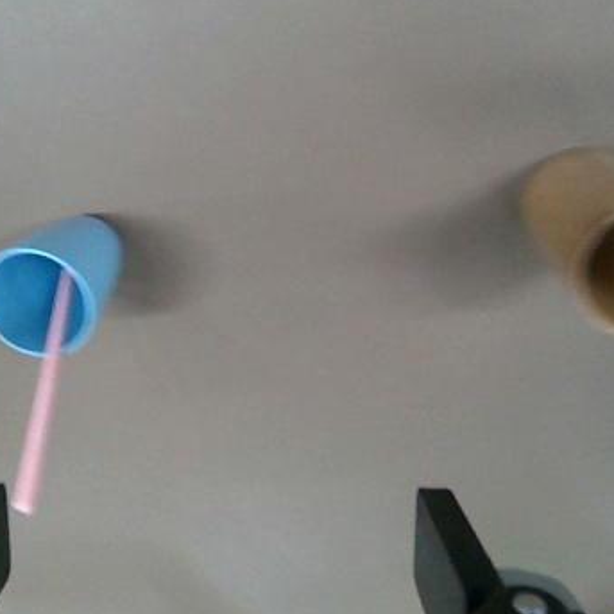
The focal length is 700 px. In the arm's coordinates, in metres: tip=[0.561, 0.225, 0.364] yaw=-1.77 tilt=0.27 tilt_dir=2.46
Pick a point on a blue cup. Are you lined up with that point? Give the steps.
Blue cup: at (17, 283)
Going straight down, the gripper lands at: (308, 162)
Error right in the image ~ -0.205 m
Error up in the image ~ -0.079 m
Image right, in the arm's axes = (cos(yaw), sin(yaw)) = (cos(-1.77), sin(-1.77)) = (-0.198, -0.980)
Image up, in the arm's axes = (-sin(yaw), cos(yaw)) = (0.980, -0.198)
Move = error right * image right + error up * image up = -0.205 * (-0.198, -0.980) + (-0.079) * (0.980, -0.198) = (-0.037, 0.217) m
Goal = tip + move = (0.561, 0.225) + (-0.037, 0.217) = (0.524, 0.442) m
Length of the move = sqrt((-0.037)**2 + 0.217**2) = 0.220 m
Lined up (within 0.02 m)? 0.220 >= 0.02, so no
